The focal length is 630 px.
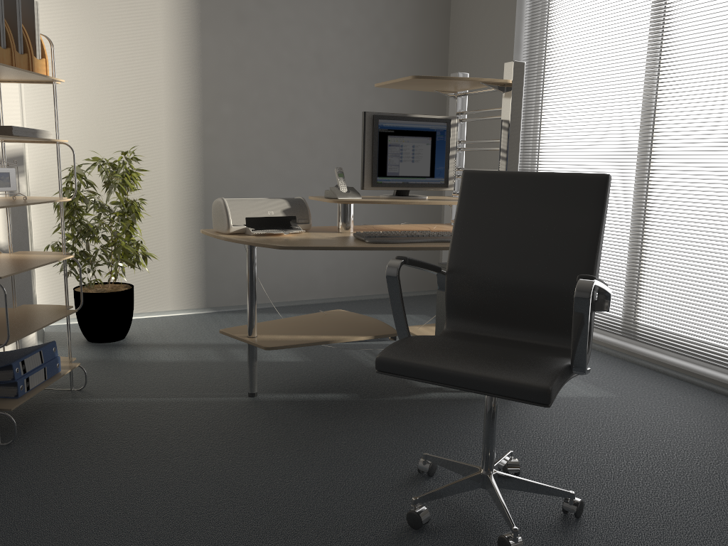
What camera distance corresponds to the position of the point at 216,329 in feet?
13.2

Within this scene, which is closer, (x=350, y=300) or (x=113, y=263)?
(x=113, y=263)

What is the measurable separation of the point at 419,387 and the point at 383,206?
2.20 m

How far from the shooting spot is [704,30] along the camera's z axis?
10.7 feet

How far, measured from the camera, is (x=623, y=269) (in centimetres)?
366

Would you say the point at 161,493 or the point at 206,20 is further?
the point at 206,20

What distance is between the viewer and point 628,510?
6.54ft

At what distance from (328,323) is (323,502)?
120cm

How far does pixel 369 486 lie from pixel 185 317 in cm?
256

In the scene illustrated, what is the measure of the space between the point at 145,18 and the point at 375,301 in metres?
2.53

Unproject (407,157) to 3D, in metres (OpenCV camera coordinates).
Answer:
(0.22, -0.58, 3.15)

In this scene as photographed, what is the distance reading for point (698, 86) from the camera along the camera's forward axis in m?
3.16

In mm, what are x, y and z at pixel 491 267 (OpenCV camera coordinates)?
(418, -17, 2067)

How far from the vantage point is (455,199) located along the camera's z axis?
3.25m

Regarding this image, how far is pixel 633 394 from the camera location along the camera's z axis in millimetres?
3015

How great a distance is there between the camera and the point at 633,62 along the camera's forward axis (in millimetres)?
3653

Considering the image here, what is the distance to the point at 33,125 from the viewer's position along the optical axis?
3817mm

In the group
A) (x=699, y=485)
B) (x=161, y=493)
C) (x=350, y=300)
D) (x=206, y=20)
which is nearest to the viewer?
(x=161, y=493)

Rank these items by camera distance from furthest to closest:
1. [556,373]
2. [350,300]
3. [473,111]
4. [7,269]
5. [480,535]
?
1. [350,300]
2. [473,111]
3. [7,269]
4. [480,535]
5. [556,373]

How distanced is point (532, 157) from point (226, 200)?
2.44 m

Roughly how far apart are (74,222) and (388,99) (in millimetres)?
2463

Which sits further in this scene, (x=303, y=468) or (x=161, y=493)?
(x=303, y=468)

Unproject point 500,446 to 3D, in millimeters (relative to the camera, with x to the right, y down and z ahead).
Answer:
(527, 667, 2428)
